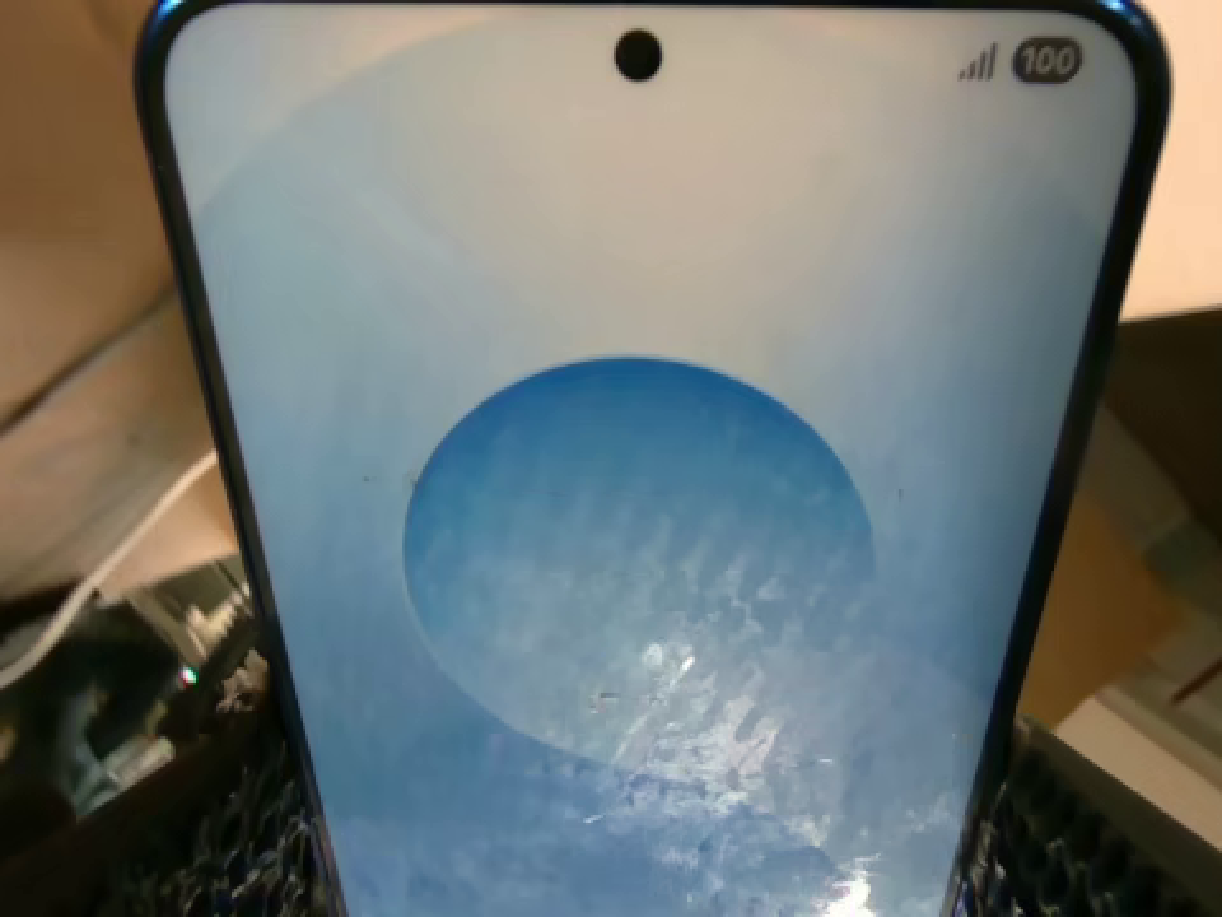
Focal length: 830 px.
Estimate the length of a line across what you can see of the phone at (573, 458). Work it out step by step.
Real span ≈ 7.7 cm
Edges: (225, 458), (1078, 458)
Span in pixels = 1078 - 225 = 853 px
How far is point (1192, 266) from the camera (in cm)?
50.4
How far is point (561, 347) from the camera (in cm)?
7.0
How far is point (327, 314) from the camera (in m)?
0.070
